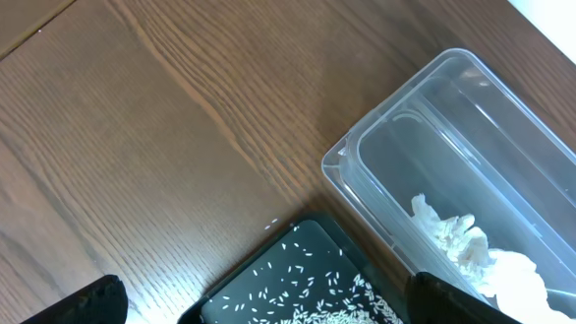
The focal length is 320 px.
the white tissue located at x=498, y=270 left or right of hand ... right
depth to the white tissue located at x=498, y=270 (inches) ... 12
